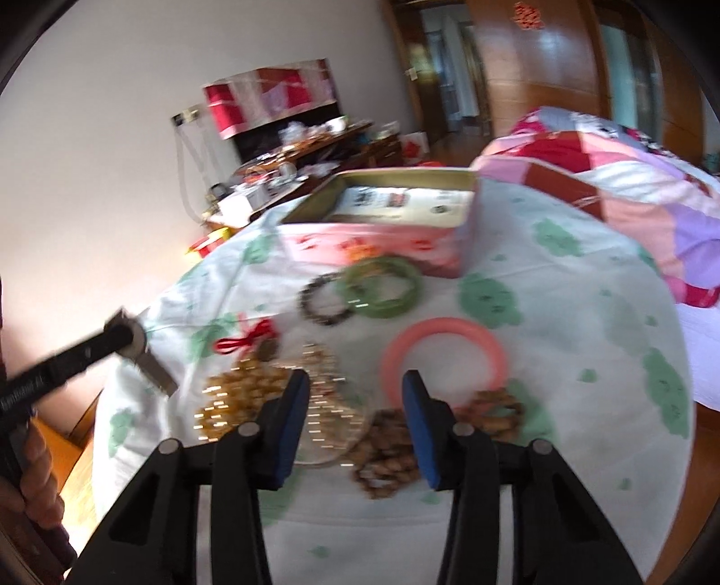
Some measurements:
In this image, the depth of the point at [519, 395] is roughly 5 inches.
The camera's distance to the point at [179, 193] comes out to 47 inches.
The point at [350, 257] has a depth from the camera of 11 inches.
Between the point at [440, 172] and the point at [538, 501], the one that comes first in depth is the point at [538, 501].
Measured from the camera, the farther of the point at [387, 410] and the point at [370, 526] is the point at [387, 410].
